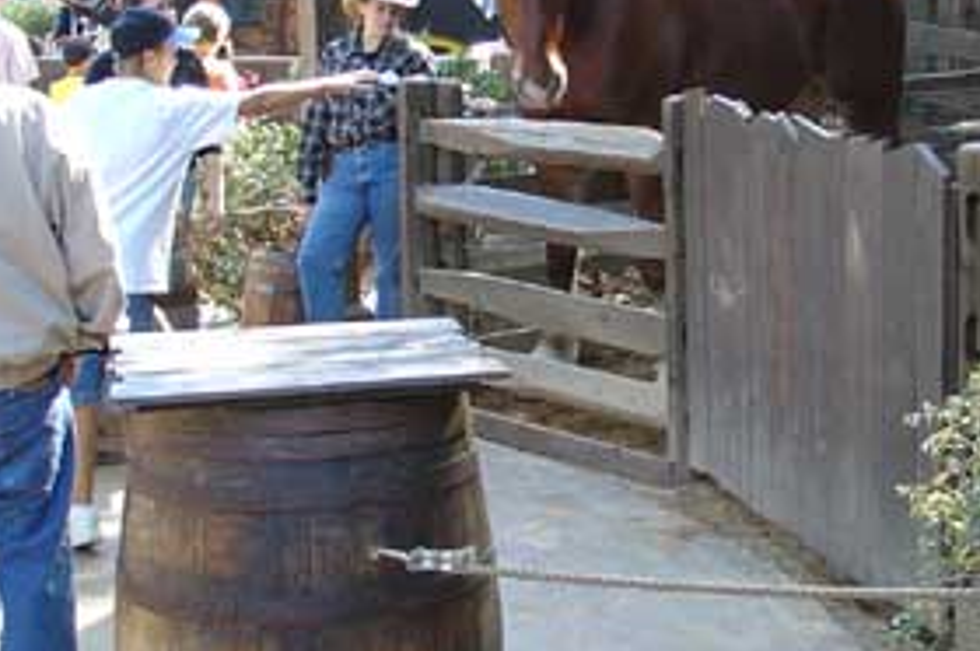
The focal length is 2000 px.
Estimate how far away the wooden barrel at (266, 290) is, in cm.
793.0
